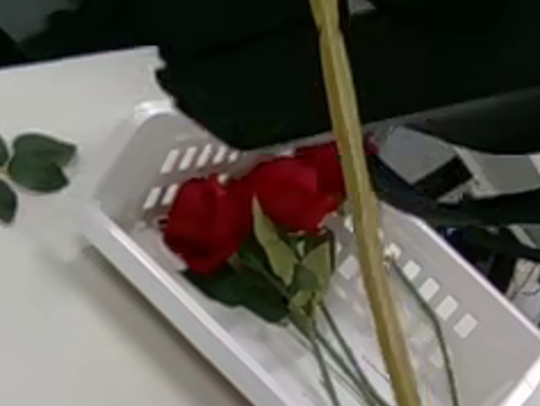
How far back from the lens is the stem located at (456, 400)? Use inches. 34.1 inches.
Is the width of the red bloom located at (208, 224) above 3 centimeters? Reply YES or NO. YES.
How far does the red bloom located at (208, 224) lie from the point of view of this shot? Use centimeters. 73.6 centimeters.
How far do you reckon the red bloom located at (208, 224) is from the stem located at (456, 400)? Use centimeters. 29.5 centimeters.
